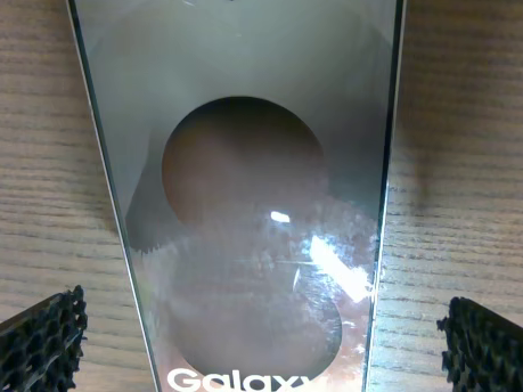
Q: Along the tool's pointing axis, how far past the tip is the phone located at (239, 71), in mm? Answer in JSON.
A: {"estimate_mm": 21}
